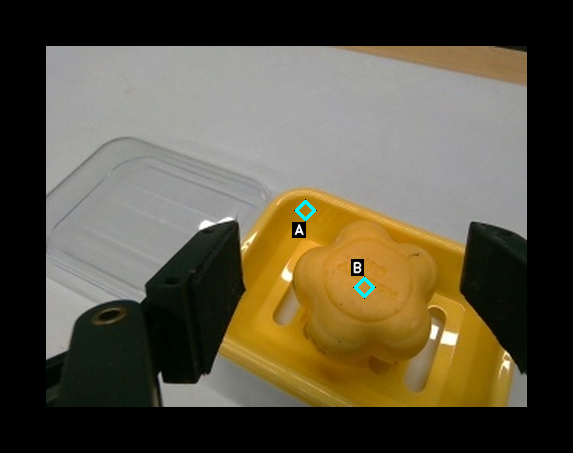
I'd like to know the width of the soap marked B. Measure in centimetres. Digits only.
5.9
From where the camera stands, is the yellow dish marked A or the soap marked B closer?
soap
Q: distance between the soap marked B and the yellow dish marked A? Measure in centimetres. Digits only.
6.2
